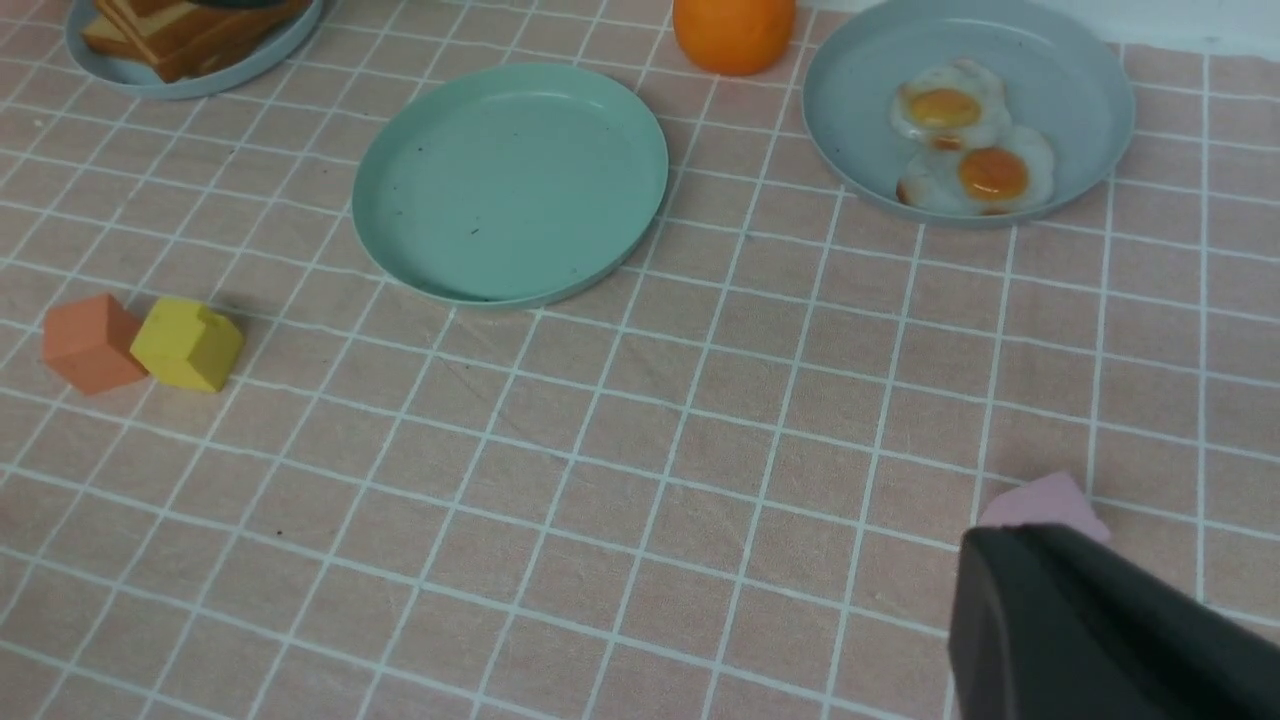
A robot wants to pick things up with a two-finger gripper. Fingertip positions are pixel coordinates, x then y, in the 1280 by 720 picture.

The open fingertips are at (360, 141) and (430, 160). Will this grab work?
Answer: Yes

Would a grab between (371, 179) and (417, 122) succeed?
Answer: No

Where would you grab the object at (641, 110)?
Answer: [[533, 115], [568, 59]]

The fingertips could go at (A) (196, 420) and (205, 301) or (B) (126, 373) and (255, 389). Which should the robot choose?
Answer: A

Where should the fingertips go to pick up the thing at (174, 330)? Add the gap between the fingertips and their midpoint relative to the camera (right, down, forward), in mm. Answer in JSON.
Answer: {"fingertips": [[161, 417], [234, 302]], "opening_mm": 76, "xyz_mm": [-251, -10, 498]}

